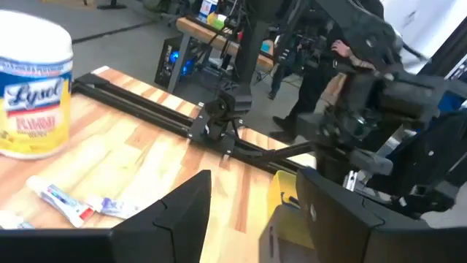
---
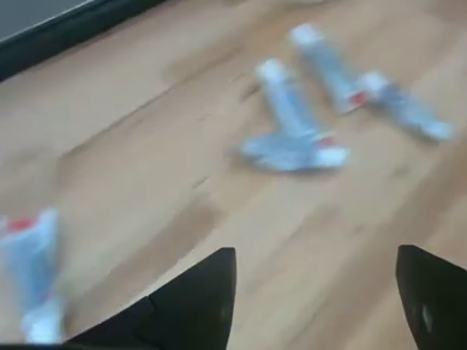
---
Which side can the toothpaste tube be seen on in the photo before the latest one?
Left.
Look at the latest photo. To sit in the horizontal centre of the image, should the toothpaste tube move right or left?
Left.
